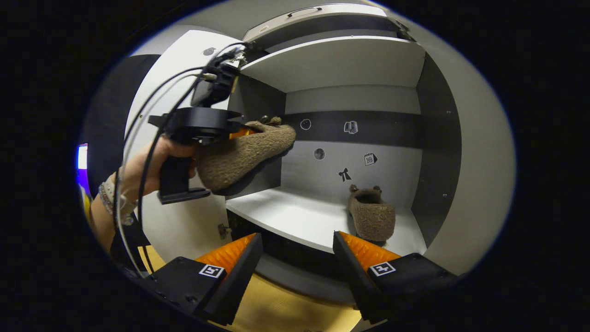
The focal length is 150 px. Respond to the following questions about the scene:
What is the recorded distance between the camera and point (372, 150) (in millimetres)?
401

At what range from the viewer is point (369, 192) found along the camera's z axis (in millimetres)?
282

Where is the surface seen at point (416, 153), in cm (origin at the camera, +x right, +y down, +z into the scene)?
(35.6, -5.5, 32.4)

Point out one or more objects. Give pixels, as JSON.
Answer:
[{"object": "wooden floor", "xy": [295, 313]}, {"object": "held shoe", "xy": [244, 156]}]

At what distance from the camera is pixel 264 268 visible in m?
0.32

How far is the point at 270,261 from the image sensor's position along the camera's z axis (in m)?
0.35

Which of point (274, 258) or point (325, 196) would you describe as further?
point (325, 196)

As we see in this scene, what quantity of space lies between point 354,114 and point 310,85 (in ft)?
0.68

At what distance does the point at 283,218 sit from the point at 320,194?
222 millimetres

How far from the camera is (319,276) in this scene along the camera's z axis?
290 mm

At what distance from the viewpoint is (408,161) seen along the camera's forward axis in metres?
0.34

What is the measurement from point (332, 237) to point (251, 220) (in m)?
0.18

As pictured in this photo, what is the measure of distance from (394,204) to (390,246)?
9.32 inches

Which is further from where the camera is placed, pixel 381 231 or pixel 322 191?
pixel 322 191

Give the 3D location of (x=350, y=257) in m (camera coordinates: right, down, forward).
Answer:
(0.042, 0.077, 0.088)

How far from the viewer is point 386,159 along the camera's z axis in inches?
14.93

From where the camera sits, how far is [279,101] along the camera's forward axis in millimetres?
524

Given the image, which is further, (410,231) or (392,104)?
(392,104)
